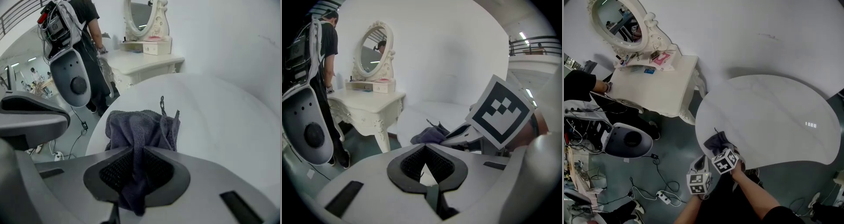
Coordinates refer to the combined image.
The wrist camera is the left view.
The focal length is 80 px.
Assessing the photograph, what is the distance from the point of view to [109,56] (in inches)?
22.95

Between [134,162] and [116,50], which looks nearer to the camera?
[134,162]

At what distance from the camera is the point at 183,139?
118 mm

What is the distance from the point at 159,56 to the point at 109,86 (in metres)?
1.004

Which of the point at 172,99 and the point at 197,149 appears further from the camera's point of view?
the point at 172,99

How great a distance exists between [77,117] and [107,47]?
1.286m

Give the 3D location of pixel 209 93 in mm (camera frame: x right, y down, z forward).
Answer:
(201, -53, 190)

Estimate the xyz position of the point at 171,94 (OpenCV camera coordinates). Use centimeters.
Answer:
(7.9, -4.2, 19.3)

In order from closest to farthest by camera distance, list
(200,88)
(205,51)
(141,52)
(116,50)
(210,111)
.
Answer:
(210,111), (200,88), (205,51), (141,52), (116,50)

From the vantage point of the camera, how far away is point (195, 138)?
116 millimetres

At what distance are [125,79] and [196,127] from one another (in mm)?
372

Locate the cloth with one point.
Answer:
[141, 125]

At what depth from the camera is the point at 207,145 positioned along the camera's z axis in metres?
0.104

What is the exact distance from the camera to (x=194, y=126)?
0.429ft

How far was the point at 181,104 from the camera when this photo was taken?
0.555 ft

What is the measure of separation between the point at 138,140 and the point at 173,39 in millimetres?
680

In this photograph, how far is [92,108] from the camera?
1.170 m

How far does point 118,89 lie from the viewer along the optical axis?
562mm
